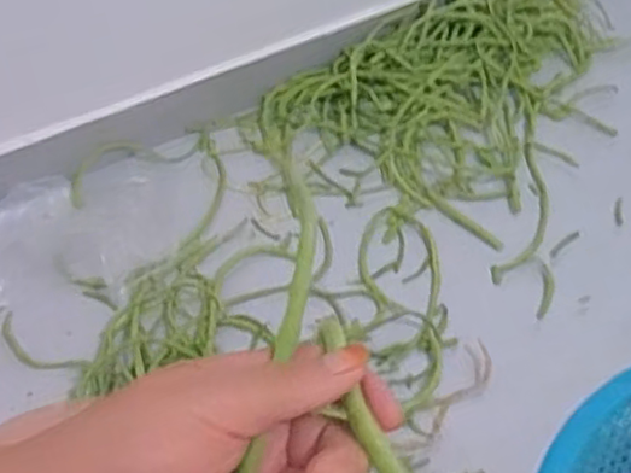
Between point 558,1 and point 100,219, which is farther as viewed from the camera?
point 558,1

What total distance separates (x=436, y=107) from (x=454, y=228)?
21.0 cm

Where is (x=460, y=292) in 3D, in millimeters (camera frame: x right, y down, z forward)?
(185, 72, 1061)

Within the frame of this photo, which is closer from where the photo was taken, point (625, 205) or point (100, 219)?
point (100, 219)

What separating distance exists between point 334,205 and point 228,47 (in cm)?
26.6

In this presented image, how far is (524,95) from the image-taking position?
4.175 ft

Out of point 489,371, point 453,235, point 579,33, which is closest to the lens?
point 489,371

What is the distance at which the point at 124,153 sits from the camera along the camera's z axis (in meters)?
1.095

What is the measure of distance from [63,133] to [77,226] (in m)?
0.124

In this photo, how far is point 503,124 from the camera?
4.059 ft

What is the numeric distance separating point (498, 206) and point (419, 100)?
0.202m

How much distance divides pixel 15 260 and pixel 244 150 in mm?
348

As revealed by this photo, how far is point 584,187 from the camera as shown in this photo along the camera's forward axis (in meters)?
1.189

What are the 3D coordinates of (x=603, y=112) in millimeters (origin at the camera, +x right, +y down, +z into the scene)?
(452, -195, 1302)

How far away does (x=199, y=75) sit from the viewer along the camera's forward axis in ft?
3.647

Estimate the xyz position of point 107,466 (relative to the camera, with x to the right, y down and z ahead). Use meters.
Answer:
(-0.061, 0.068, 0.237)

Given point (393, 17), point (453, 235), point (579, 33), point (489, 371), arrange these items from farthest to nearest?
1. point (579, 33)
2. point (393, 17)
3. point (453, 235)
4. point (489, 371)

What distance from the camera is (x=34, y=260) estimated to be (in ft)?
3.196

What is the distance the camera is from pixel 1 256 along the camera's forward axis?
980mm

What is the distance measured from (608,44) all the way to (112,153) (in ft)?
2.838

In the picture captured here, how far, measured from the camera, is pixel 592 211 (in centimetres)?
116.1

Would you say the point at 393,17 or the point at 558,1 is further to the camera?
the point at 558,1

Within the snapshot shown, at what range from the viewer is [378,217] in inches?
43.72
